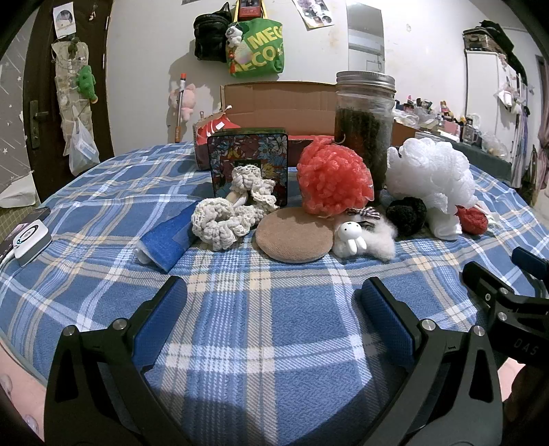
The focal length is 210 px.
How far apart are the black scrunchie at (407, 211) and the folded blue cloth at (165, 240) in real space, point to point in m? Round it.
0.17
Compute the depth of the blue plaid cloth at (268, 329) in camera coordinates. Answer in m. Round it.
0.09
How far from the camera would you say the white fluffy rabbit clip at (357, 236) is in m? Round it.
0.13
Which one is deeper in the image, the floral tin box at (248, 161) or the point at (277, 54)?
point at (277, 54)
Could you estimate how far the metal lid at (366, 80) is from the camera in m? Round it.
0.13
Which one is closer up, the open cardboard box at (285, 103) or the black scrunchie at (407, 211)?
black scrunchie
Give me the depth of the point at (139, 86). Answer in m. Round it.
1.03
